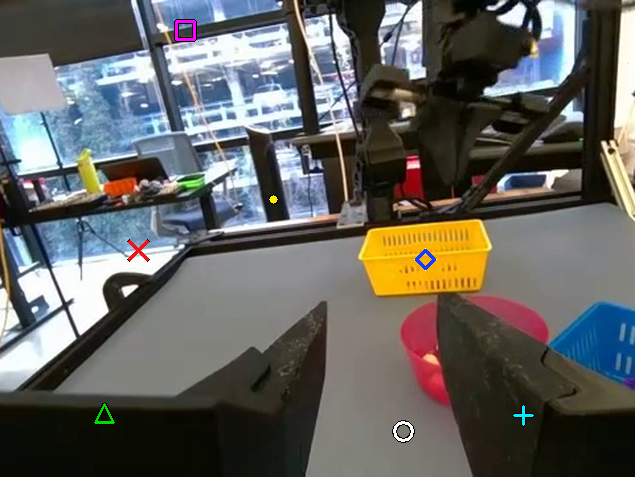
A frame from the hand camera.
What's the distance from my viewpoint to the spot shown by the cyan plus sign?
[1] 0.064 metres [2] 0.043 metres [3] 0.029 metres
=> 1
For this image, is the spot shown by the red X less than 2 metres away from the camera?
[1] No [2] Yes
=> 1
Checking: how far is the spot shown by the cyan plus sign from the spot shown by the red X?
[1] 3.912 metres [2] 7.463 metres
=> 1
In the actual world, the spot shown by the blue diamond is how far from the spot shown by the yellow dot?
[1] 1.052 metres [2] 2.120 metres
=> 2
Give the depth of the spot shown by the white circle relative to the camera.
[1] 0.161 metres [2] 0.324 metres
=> 2
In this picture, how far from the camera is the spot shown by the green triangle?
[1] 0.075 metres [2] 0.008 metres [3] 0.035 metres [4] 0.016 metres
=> 3
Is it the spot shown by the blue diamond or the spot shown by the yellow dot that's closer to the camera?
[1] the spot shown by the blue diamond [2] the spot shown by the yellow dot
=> 1
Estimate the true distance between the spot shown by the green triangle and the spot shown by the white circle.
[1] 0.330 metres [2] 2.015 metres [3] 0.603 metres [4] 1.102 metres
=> 1
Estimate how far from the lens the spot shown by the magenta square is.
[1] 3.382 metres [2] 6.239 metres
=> 1
